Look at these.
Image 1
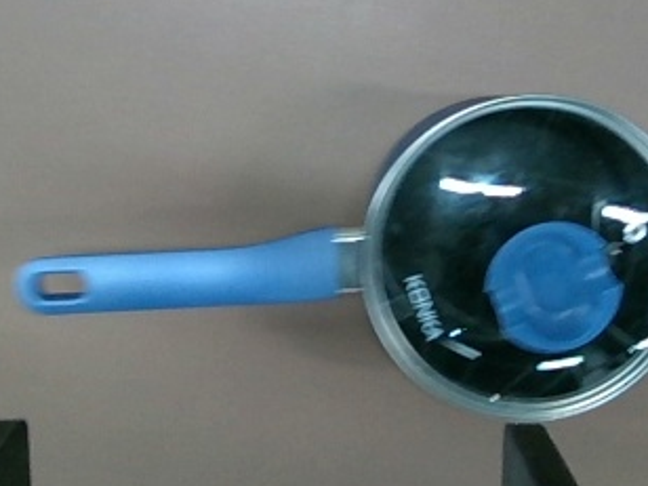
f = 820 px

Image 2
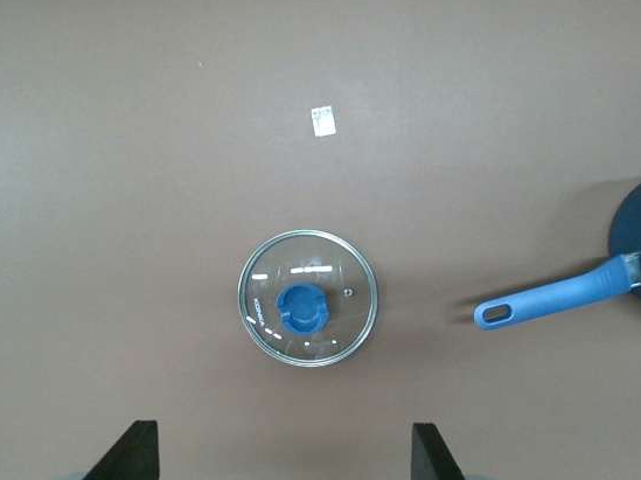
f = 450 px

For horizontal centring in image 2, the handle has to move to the left.
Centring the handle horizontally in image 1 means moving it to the right.
